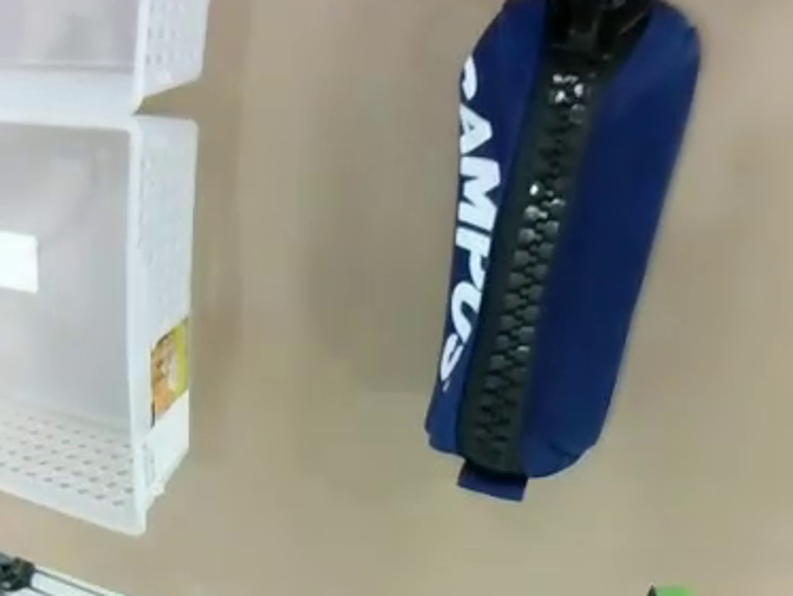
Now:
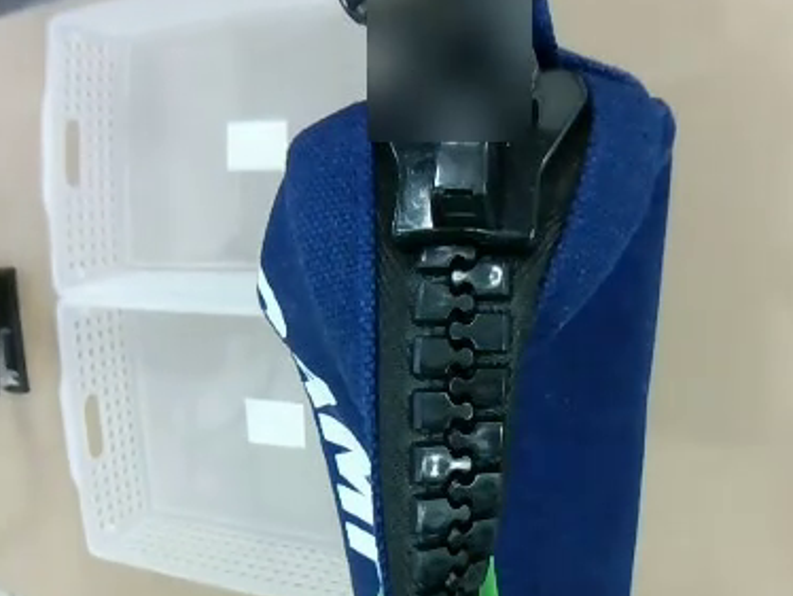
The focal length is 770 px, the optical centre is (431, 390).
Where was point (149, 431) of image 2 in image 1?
out of view
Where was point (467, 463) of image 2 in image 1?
moved
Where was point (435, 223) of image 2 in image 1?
moved
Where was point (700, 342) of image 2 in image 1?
hidden
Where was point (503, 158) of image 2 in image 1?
moved
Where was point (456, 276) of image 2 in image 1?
moved
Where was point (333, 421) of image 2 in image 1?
moved
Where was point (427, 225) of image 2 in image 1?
moved
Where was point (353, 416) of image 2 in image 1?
on the gripper
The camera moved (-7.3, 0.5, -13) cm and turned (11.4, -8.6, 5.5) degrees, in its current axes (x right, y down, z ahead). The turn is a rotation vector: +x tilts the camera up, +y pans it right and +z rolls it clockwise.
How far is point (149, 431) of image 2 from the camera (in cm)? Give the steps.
In image 1: out of view, so can't triangulate
Estimated depth ≈ 62.4 cm
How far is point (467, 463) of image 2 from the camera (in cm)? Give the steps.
In image 1: it moved, so can't triangulate
Estimated depth ≈ 10.7 cm
